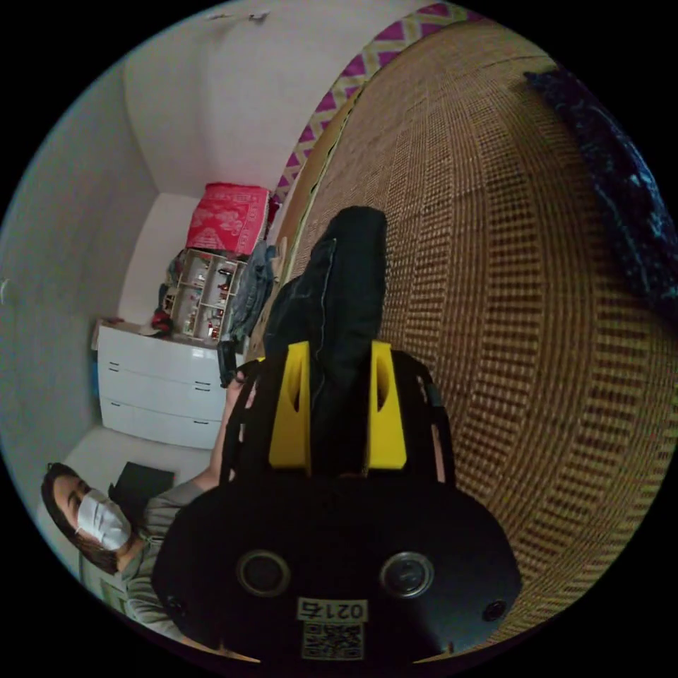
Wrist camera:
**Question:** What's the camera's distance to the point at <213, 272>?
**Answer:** About 260 cm.

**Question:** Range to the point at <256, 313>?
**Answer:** 82 cm.

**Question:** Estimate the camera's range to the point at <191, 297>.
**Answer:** Maybe 253 cm.

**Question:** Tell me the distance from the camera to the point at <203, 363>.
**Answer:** About 228 cm.

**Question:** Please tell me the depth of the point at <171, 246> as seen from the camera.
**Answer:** Somewhere near 227 cm.

